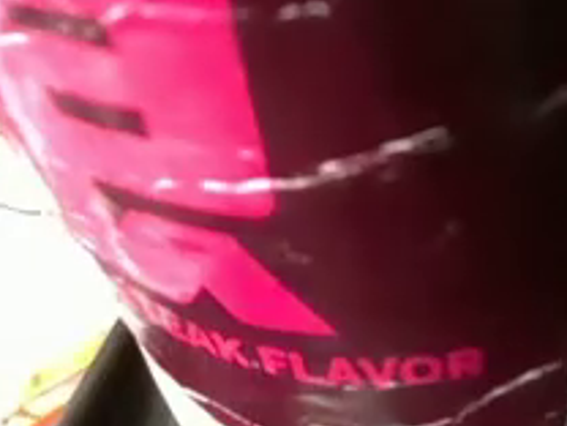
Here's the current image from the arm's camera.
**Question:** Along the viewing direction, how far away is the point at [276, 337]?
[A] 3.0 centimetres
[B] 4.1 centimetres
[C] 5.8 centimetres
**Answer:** C

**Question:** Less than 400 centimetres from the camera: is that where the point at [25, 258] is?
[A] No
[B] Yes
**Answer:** B

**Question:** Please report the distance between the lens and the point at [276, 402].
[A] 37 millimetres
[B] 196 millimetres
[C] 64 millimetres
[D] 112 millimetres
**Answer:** C

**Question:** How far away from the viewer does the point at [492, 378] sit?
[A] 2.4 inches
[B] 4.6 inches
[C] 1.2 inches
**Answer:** A

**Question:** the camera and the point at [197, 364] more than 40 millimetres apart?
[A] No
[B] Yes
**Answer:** B

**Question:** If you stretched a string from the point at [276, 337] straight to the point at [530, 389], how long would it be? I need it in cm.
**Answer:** 1.9 centimetres

